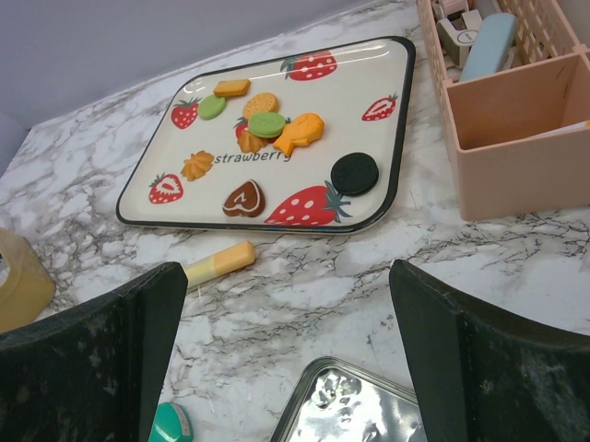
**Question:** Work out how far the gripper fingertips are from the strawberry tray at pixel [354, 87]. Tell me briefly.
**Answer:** Looks like 334 millimeters.

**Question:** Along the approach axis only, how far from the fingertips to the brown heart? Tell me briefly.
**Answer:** The brown heart: 189 millimeters.

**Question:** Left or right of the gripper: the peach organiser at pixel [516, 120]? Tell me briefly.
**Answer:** Right, as far as I can tell.

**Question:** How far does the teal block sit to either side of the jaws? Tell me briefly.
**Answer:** Close to 95 millimeters left.

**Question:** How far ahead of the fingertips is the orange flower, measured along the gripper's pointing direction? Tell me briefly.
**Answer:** About 268 millimeters, forward only.

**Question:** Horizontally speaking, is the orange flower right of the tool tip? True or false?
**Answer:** false

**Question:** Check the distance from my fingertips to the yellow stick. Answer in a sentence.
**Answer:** The fingertips are 213 millimeters from the yellow stick.

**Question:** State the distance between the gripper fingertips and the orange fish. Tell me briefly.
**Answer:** Close to 275 millimeters.

